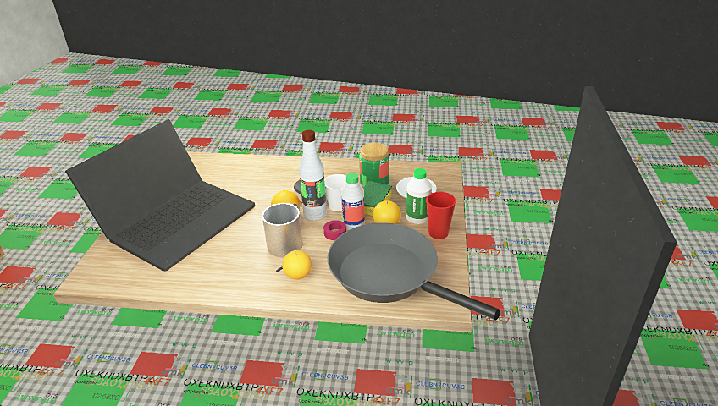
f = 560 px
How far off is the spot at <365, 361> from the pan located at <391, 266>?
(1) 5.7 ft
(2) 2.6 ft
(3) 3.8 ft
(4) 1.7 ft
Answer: (2) 2.6 ft
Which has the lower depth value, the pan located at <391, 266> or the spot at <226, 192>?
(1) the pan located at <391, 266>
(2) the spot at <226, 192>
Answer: (1) the pan located at <391, 266>
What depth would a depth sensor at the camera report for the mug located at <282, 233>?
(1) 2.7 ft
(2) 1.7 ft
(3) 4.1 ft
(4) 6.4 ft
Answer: (3) 4.1 ft
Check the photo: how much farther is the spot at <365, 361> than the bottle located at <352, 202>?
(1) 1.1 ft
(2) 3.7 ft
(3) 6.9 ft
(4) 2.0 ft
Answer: (4) 2.0 ft
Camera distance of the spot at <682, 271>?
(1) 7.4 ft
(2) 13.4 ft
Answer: (1) 7.4 ft
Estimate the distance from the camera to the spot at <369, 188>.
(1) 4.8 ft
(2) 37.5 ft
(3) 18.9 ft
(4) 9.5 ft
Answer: (1) 4.8 ft
